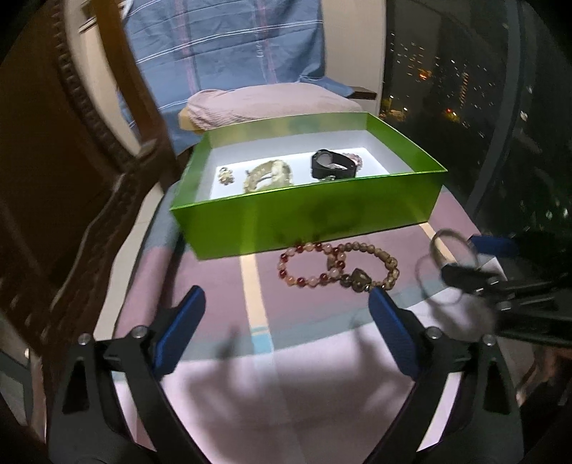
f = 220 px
(1) Distance from camera to point (436, 99) minus distance to point (140, 155): what is it? Give it in inches. Write numbers in words.
Solution: eighteen inches
(2) closer to camera: point (300, 44) or point (422, 333)?
Solution: point (422, 333)
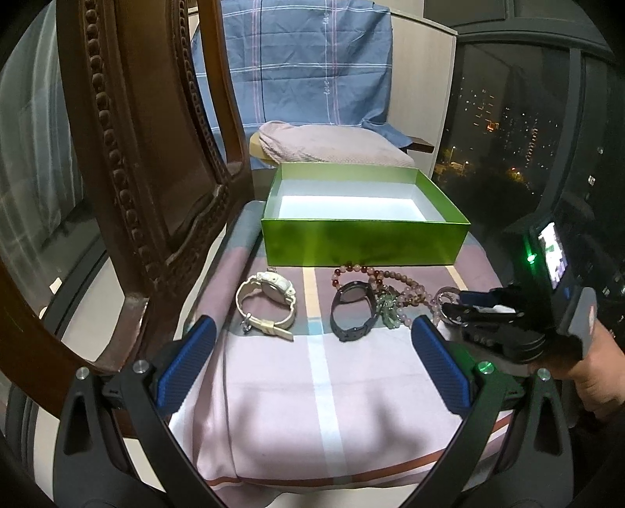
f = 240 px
(3) Distance from camera to the shiny green cardboard box at (363, 242) minus distance to point (177, 385): what is it? Give it in inches. Write numbers in words.
Solution: nine inches
(4) closer to camera: the cream strap watch at (270, 301) or point (272, 447)?
Solution: point (272, 447)
